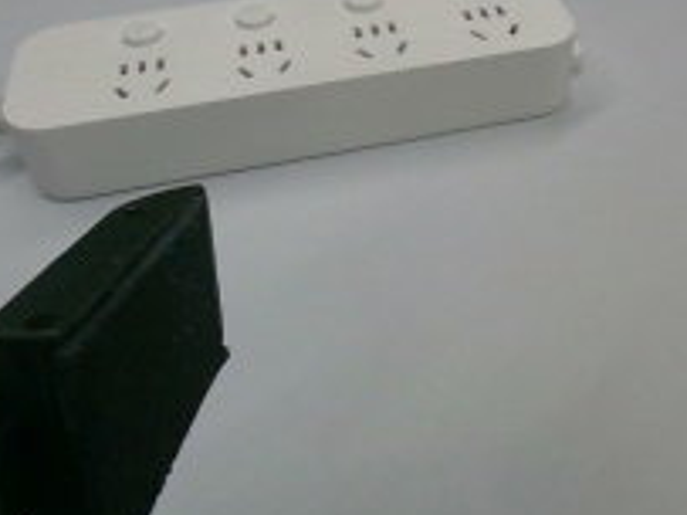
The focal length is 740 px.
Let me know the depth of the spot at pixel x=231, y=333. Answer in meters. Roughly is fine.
It's 0.23 meters away.

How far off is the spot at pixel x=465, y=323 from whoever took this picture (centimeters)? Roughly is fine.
Roughly 22 centimeters from the viewpoint.

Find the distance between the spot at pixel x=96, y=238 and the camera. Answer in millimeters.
I'd estimate 96 millimeters.

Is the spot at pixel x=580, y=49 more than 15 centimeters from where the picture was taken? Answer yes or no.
yes

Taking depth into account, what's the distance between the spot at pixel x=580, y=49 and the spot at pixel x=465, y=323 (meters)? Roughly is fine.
The distance is about 0.16 meters.

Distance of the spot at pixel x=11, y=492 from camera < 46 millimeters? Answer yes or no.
no

